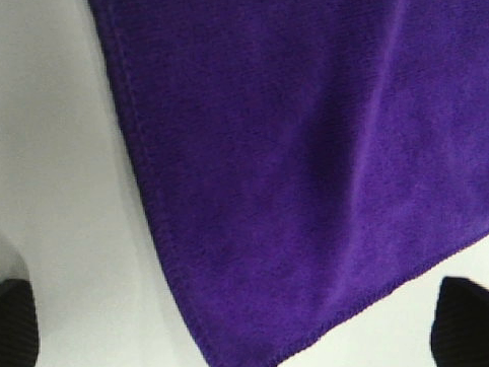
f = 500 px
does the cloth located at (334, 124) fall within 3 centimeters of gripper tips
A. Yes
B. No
B.
